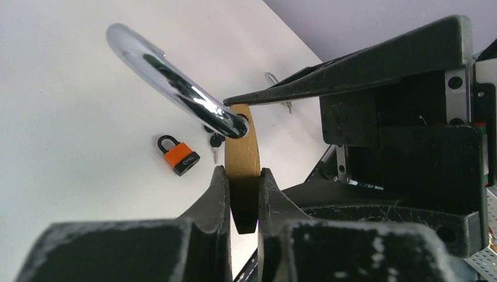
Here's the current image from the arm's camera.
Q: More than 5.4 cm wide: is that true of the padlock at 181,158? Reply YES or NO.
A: NO
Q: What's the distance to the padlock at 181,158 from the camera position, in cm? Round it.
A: 41 cm
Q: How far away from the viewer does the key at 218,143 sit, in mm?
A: 474 mm
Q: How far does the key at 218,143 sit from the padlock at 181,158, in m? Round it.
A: 0.09 m
